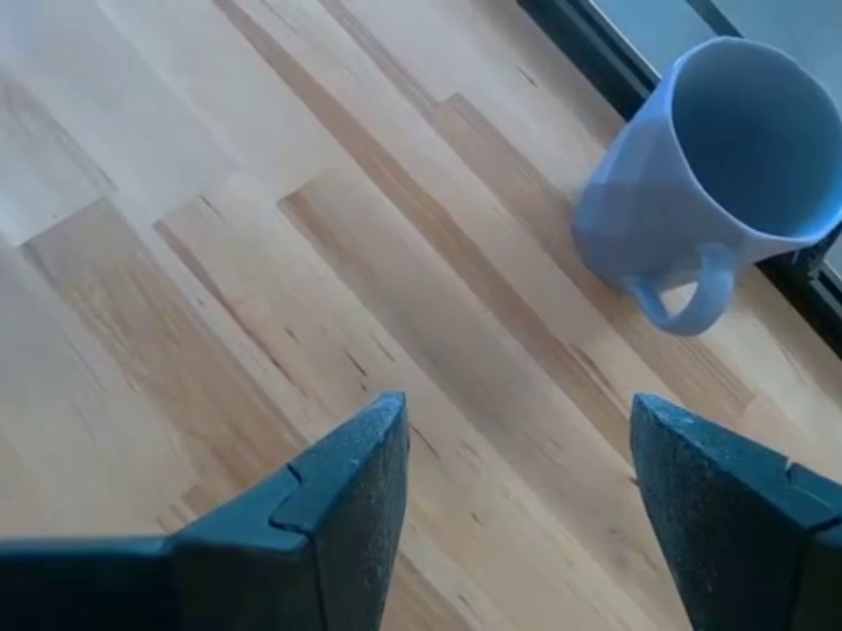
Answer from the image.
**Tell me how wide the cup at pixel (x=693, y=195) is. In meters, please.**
roughly 0.077 meters

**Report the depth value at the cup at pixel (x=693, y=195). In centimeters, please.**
roughly 20.2 centimeters

